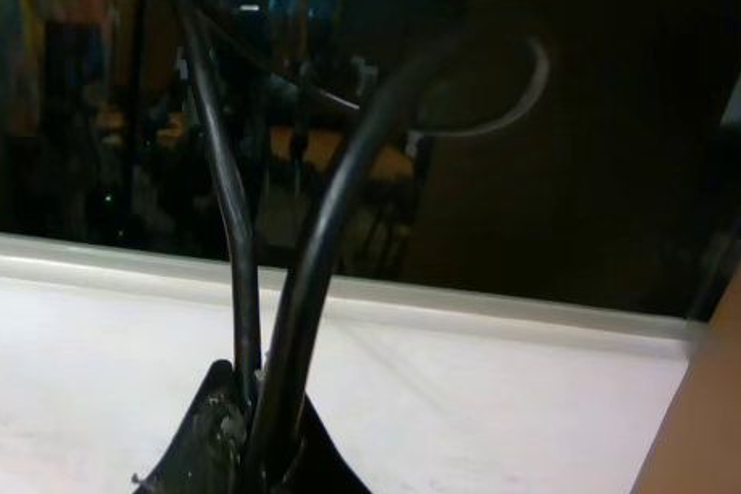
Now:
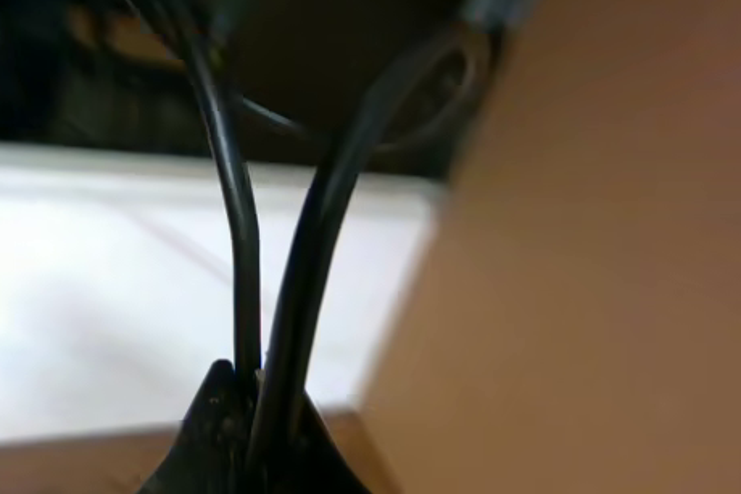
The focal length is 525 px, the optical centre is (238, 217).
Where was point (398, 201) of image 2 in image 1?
[644, 340]
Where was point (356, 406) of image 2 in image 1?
out of view
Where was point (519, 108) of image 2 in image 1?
out of view
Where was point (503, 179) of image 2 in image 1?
out of view
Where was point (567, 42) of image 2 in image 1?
out of view
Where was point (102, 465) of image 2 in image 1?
out of view
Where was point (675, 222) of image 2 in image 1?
out of view
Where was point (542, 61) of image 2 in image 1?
out of view
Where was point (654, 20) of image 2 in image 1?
out of view
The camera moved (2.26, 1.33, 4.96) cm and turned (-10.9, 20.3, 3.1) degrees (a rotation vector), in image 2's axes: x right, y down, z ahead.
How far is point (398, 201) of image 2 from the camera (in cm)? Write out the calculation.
In image 1: (644, 340)
Lens distortion: small
Without the rotation = (644, 340) rotated by (10.9, -20.3, -3.1) degrees = (400, 212)
Disparity in y = 212 − 201 = 11 px
Pixels from centre = 212 − 217 = -5 px
Depth = (focal length × move down − pixels from centre × move ahead) ÷ disparity = (525 × 1.33 − (-5) × 4.96) ÷ 11 = (698.25 − (-24.8)) ÷ 11 = 723.05 ÷ 11 = 65.7 cm
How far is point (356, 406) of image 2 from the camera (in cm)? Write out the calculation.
In image 1: out of view, so can't triangulate
Depth ≈ 84.3 cm
